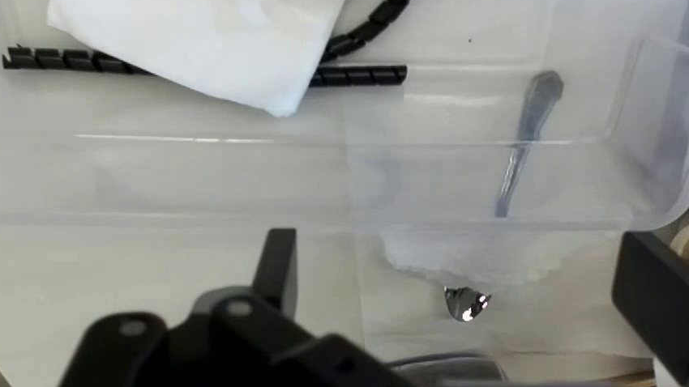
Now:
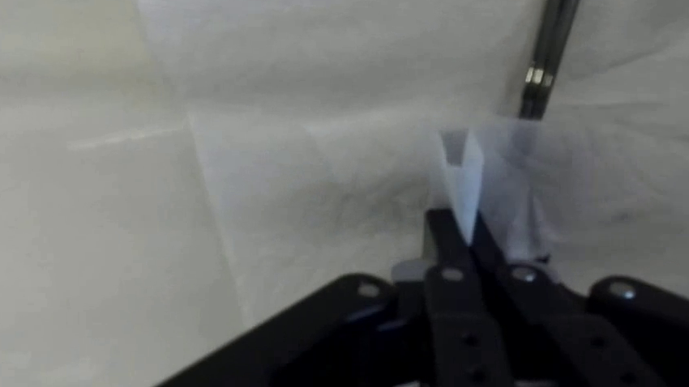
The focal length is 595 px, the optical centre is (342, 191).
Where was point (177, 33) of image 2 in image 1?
[357, 192]
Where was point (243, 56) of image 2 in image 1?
[383, 200]
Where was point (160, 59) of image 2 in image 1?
[347, 201]
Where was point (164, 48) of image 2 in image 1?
[350, 197]
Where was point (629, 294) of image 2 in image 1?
on the gripper
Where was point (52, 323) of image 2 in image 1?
hidden
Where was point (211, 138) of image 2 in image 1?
[362, 232]
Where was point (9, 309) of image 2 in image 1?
hidden
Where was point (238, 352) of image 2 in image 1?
on the gripper
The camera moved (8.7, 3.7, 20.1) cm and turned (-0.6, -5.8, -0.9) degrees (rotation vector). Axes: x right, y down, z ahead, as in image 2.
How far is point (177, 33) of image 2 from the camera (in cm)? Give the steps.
Match in image 1: (357, 192)
Lens distortion: small
Without the rotation = (357, 192) rotated by (0.6, 5.8, 0.9) degrees = (418, 186)
Disparity in x = 418 - 177 = 241 px
Pixels from centre = 418 - 342 = 76 px
Depth = (focal length * move right - pixels from centre * move ahead) / disparity = (595 * 8.7 - 76 * 20.1) / 241 = (5176.5 - 1527.6) / 241 = 3648.9 / 241 = 15.1 cm
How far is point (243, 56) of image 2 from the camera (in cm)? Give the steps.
Match in image 1: (383, 200)
Lens distortion: small
Without the rotation = (383, 200) rotated by (0.6, 5.8, 0.9) degrees = (444, 195)
Disparity in x = 444 - 243 = 201 px
Pixels from centre = 444 - 342 = 102 px
Depth = (focal length * move right - pixels from centre * move ahead) / disparity = (595 * 8.7 - 102 * 20.1) / 201 = (5176.5 - 2050.2) / 201 = 3126.3 / 201 = 15.6 cm
